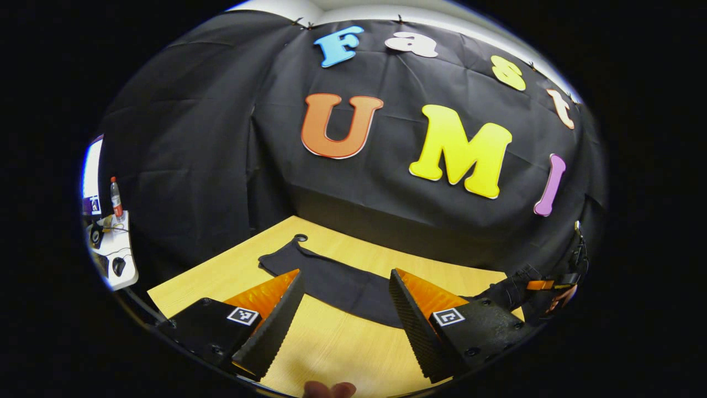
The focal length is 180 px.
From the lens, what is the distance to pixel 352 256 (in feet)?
1.974

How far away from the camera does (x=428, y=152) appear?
1.720ft

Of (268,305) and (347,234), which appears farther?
(347,234)

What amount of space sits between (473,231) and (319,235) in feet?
1.971

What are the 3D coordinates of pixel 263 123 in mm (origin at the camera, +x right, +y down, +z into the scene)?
(-396, -401, 645)

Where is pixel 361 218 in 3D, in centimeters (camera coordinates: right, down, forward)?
(3.5, 6.7, 67.3)

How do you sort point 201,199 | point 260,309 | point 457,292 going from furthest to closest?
point 201,199
point 457,292
point 260,309

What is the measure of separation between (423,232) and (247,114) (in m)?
0.948

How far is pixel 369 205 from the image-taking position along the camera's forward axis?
0.639m

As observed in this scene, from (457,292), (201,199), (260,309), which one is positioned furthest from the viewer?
(201,199)

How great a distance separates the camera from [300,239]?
0.637 meters

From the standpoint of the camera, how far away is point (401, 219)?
61.8 cm

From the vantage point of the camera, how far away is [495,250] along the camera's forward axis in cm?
53.6

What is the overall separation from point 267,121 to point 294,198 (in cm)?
41.8

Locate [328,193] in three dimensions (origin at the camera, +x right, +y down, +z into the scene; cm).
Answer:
(-9.3, -3.9, 67.8)

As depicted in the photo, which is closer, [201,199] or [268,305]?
[268,305]

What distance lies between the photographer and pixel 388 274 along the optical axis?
53.2 centimetres

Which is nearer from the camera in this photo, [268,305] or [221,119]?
[268,305]

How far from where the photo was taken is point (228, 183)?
2.183ft

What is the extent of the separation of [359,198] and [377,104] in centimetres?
40.7

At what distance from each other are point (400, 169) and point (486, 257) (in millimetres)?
567

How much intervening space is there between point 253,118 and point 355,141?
517mm

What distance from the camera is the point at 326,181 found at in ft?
2.198
